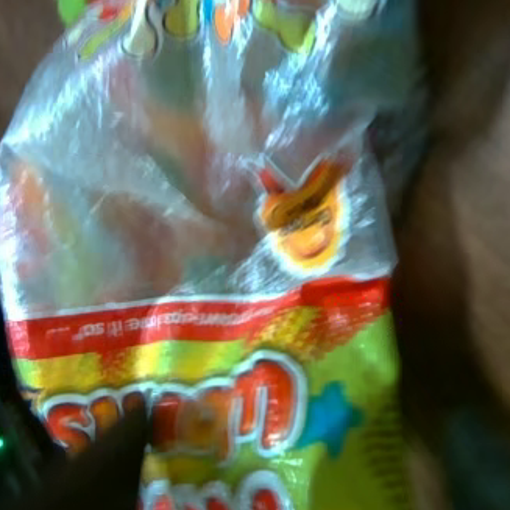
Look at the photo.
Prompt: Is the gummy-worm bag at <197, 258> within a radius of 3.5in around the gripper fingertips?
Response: Yep.

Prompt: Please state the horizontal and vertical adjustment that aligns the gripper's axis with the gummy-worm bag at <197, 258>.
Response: Left 0.8in; up 0.8in.

